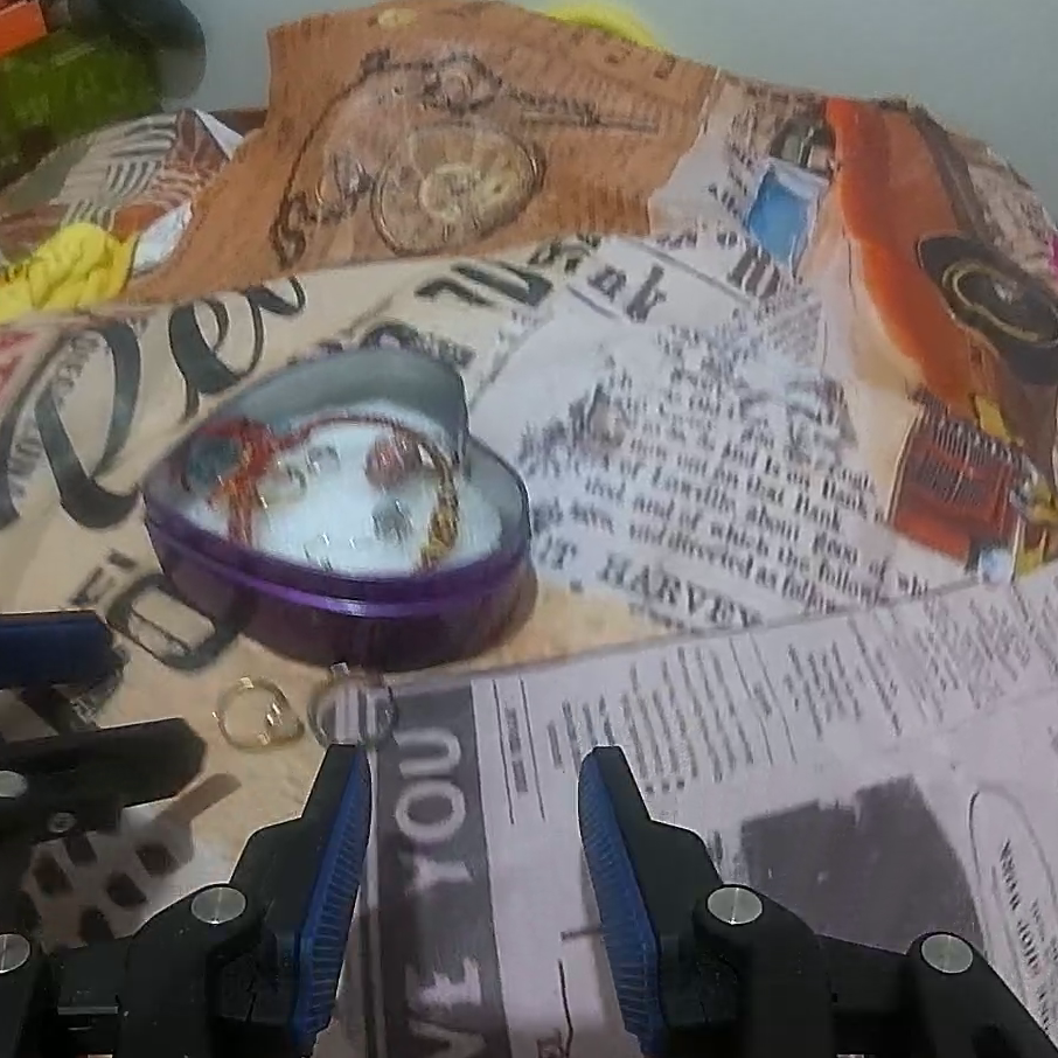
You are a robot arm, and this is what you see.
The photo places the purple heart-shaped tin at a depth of 16.6 cm.
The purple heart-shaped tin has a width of 9.9 cm.
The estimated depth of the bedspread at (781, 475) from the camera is 21.9 cm.
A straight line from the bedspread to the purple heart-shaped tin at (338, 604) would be 15.0 cm long.
